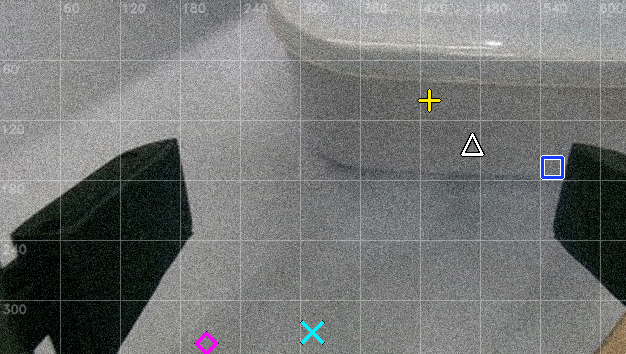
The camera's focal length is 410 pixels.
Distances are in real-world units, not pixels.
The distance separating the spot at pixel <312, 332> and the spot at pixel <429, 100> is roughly 7.6cm.
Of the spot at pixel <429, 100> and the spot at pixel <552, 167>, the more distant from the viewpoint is the spot at pixel <552, 167>.
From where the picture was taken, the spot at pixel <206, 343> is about 12.3cm away.
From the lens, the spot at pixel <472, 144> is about 12.3cm away.
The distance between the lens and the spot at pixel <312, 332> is 12.2cm.
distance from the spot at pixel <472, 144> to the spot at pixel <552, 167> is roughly 3.3cm
